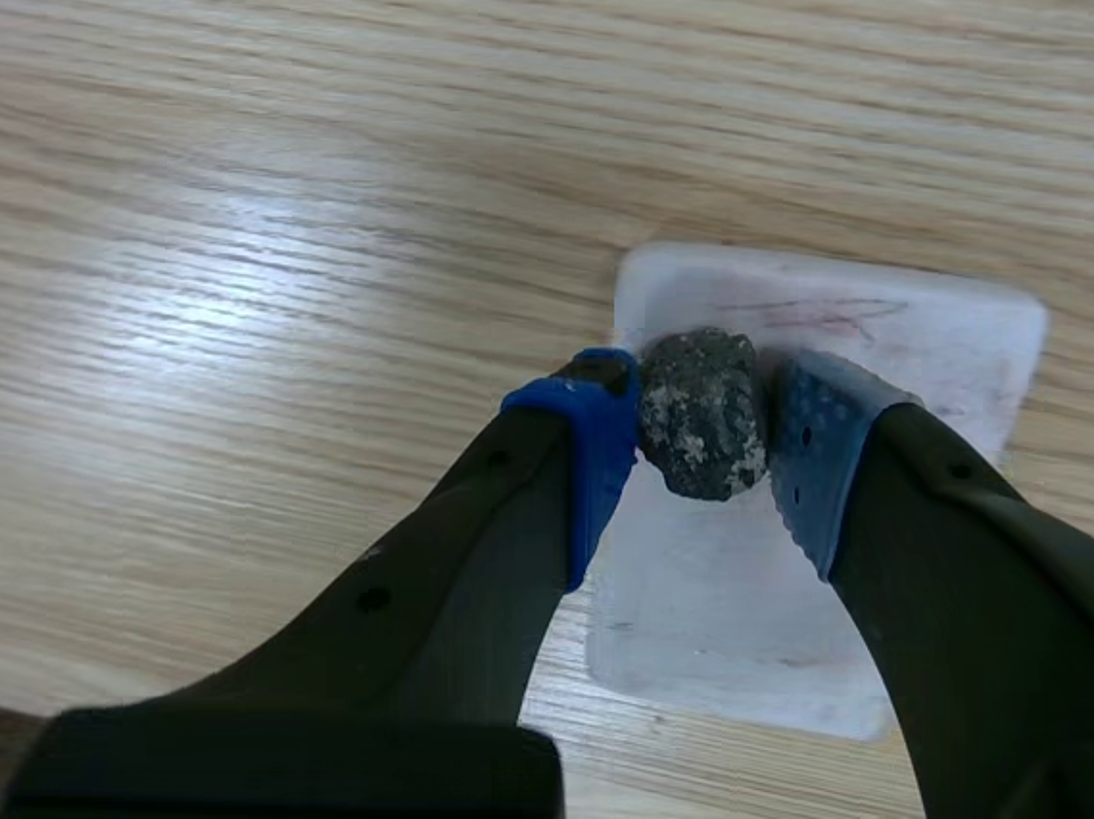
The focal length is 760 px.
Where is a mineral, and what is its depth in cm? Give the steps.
Pixel: (703, 399)
Edge pixels: (640, 415), (764, 415)
Apparent span = 764 − 640 = 124 px
Real span ≈ 2.1 cm
Distance from the camera = focal length × real span ÷ apparent span = 760 × 2.1 ÷ 124 = 12.9 cm
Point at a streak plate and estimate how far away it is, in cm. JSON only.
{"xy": [912, 348], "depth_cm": 11.9}
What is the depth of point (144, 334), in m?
0.151
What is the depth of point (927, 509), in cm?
9.4
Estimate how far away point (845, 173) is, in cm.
11.2
